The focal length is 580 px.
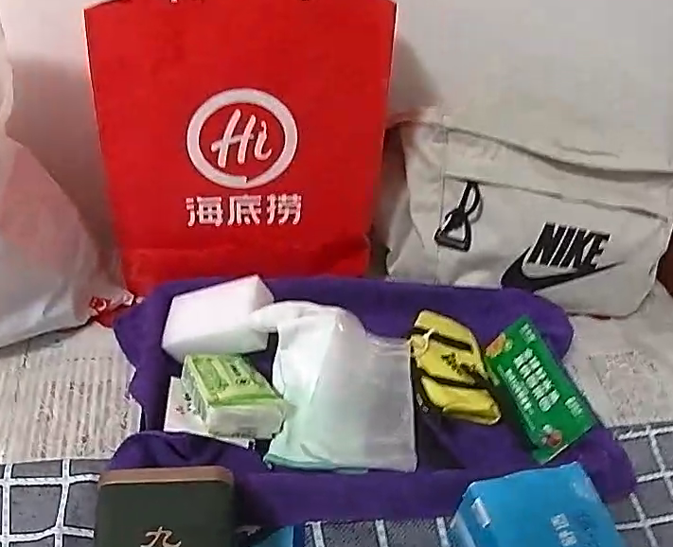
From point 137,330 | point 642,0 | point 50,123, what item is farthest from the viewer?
point 642,0

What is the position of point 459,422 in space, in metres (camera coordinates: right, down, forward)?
(0.095, 0.111, 0.429)

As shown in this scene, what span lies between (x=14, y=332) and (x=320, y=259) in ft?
0.889

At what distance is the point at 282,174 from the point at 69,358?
9.15 inches

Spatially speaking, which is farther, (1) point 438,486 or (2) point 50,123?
(2) point 50,123

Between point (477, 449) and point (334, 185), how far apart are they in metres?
0.240

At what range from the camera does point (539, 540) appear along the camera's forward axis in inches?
11.61

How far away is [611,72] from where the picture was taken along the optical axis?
2.046ft

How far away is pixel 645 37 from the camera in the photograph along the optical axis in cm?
59.9

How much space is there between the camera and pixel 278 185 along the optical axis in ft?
1.562

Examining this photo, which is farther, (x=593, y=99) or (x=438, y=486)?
(x=593, y=99)

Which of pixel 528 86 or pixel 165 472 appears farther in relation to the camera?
pixel 528 86

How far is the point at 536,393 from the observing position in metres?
0.432

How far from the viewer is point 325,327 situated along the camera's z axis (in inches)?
15.95

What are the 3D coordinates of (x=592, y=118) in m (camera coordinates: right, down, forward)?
(0.278, -0.188, 0.594)

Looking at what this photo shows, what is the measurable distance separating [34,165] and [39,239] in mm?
63

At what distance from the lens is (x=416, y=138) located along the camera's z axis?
517 millimetres

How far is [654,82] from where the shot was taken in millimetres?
638

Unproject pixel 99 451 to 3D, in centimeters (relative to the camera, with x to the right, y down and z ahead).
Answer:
(-17.1, 12.2, 37.9)

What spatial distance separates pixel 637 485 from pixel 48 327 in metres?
0.504

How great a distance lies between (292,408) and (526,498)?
0.548 feet

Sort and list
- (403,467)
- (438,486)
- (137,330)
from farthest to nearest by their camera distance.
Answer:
(137,330) > (403,467) > (438,486)

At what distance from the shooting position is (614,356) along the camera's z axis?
0.535 m
